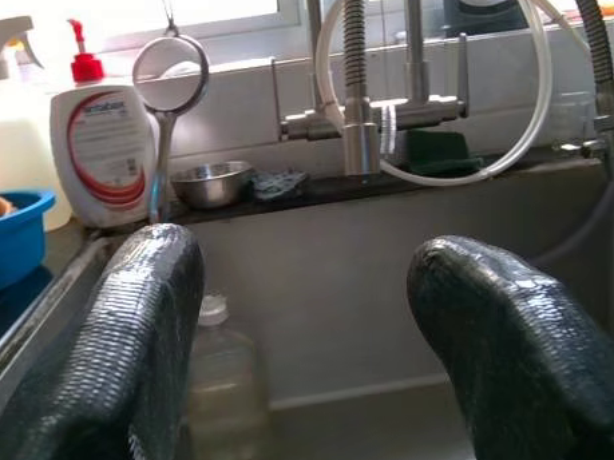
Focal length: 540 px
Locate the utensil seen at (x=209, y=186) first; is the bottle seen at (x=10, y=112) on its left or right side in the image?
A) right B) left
B
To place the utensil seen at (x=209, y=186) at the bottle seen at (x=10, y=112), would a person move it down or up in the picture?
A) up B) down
A
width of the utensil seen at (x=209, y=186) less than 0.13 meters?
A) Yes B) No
A
